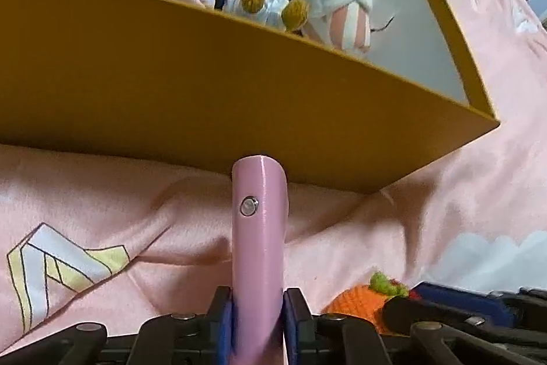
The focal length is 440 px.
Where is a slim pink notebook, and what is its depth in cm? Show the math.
Location: (258, 271)
Opposite edges: (231, 286), (284, 286)
Apparent size = 284 - 231 = 53 px
Physical size ≈ 1.7 cm
Distance = focal length × physical size / apparent size = 440 × 1.7 / 53 = 14.1 cm
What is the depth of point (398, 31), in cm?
31.8
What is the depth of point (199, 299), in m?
0.22
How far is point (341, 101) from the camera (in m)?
0.20
